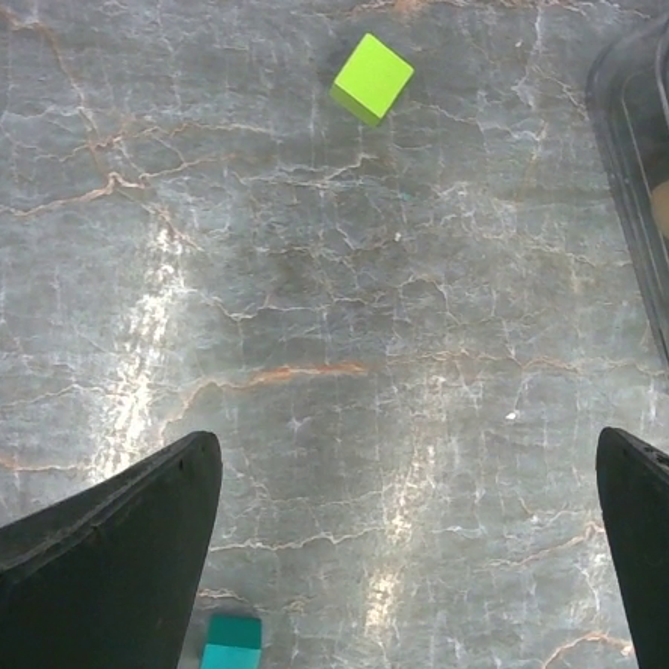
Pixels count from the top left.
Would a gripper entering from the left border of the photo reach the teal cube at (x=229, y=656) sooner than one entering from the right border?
Yes.
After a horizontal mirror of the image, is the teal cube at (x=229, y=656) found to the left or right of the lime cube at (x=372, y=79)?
Right.
